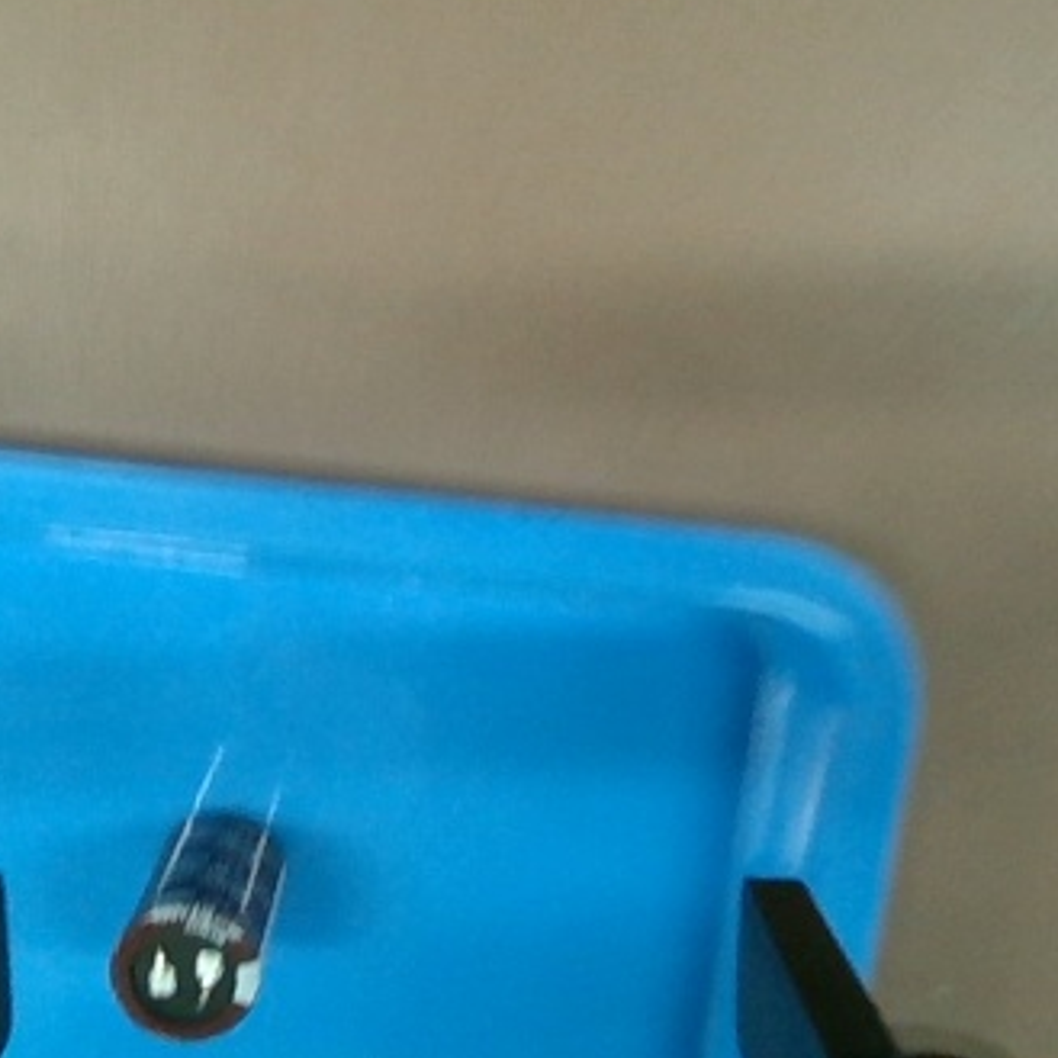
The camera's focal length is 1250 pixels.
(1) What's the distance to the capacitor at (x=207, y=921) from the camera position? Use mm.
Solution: 248 mm.
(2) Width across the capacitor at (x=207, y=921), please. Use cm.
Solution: 2.7 cm.
